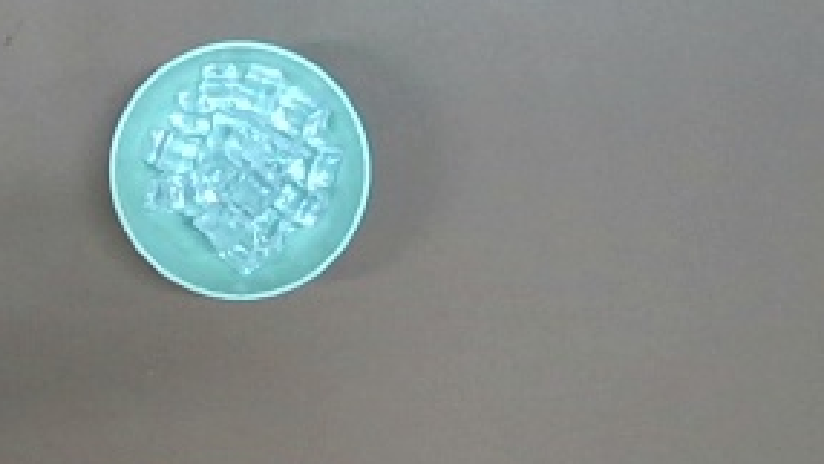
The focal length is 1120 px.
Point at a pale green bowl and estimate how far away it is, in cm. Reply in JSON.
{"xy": [168, 240], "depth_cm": 59.5}
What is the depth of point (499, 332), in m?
0.629
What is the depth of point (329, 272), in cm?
62.7
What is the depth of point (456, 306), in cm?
62.8
